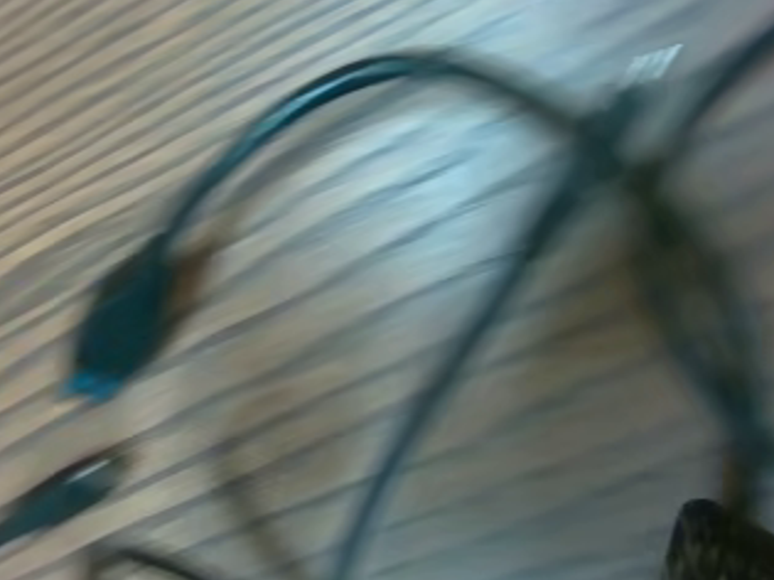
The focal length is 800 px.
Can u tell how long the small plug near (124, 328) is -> Around 3.9 cm.
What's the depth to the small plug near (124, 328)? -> Around 18.0 cm.
